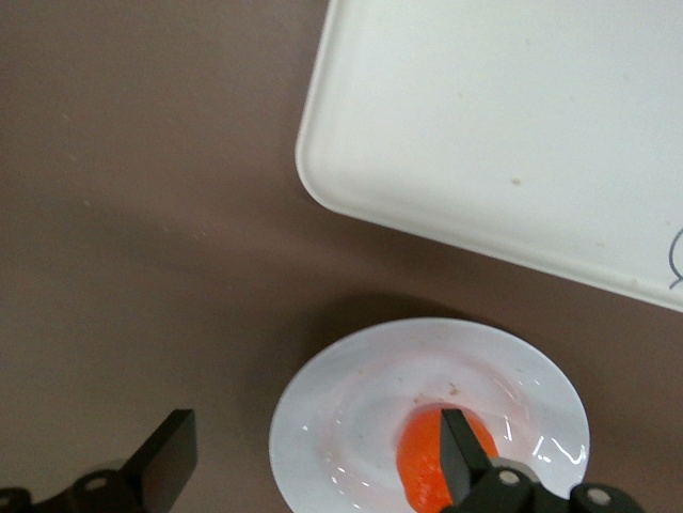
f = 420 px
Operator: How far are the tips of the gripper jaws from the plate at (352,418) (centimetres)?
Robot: 16.7
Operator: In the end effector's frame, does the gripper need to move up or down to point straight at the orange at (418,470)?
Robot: down
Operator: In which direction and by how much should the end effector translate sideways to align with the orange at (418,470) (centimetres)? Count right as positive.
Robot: 6.1
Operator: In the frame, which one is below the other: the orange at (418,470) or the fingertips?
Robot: the orange at (418,470)
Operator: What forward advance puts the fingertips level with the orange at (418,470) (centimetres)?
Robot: 11.2
